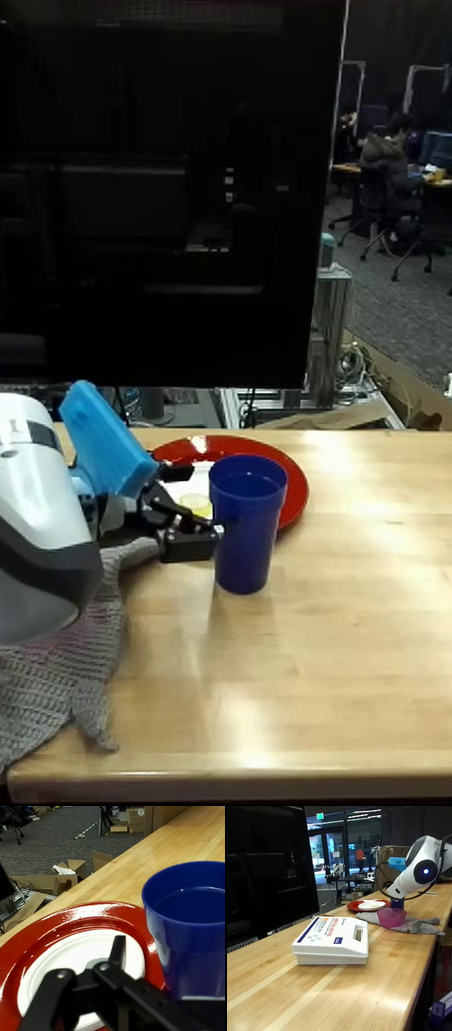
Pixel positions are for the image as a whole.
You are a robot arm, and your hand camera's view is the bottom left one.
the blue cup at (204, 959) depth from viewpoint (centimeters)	14.8
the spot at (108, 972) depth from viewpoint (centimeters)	11.1
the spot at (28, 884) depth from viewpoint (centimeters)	269.1
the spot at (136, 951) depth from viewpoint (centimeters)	29.1
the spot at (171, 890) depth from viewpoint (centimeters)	20.2
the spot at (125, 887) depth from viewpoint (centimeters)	49.3
